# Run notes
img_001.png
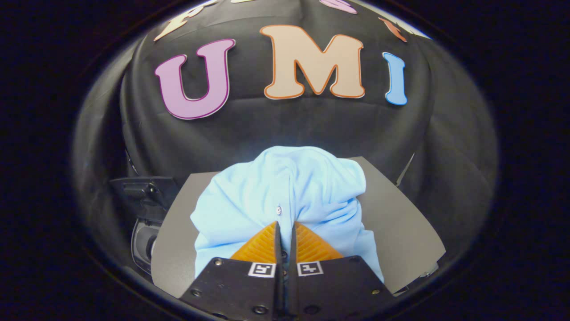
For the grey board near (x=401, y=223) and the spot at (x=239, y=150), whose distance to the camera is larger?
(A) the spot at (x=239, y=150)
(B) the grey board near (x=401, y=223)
(A)
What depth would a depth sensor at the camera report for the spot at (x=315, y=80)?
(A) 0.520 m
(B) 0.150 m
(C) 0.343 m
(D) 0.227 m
(C)
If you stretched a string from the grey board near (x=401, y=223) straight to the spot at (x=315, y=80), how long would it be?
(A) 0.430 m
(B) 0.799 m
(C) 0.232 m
(A)
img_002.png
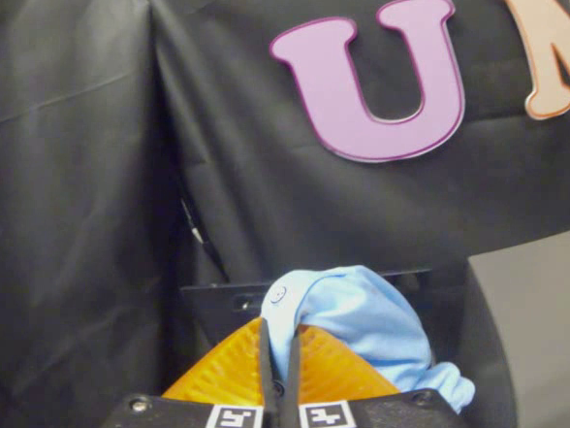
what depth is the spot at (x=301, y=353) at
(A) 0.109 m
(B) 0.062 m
(A)
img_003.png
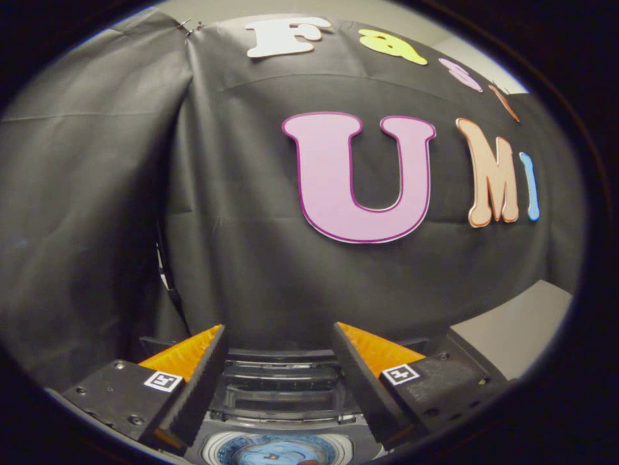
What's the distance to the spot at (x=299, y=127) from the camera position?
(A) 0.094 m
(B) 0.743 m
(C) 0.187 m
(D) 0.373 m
(D)
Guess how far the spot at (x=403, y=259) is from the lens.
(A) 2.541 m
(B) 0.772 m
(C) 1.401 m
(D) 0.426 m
(D)
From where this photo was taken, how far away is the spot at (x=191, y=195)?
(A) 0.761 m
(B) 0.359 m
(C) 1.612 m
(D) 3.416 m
(B)
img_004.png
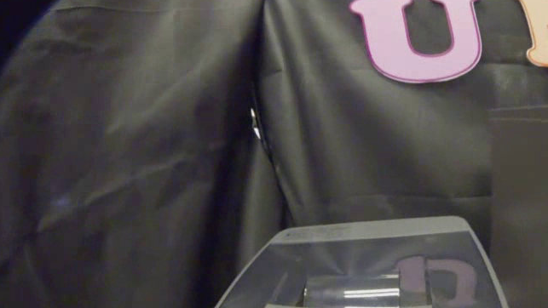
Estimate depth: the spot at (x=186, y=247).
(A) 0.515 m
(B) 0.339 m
(A)
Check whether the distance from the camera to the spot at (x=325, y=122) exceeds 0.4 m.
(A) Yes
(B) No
(A)
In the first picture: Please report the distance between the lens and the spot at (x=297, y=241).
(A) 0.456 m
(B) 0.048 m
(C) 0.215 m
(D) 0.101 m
(D)
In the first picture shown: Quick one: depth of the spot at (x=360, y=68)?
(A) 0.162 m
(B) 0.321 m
(B)
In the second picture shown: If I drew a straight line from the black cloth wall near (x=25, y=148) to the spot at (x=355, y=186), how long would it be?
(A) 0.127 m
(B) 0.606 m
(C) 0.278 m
(B)
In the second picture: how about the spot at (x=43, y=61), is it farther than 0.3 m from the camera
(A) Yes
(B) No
(A)
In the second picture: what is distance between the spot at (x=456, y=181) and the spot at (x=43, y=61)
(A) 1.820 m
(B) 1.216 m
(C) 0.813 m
(C)
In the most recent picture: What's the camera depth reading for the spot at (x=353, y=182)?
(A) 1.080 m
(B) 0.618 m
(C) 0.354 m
(B)
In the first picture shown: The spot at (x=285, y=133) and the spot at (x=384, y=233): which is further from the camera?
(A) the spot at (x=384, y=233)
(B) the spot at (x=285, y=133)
(B)
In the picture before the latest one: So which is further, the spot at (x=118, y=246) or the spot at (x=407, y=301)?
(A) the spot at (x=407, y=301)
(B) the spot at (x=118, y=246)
(A)
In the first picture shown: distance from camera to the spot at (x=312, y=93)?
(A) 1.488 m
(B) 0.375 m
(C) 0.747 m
(B)
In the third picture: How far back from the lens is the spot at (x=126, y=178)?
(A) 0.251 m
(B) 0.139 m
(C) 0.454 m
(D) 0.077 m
(A)
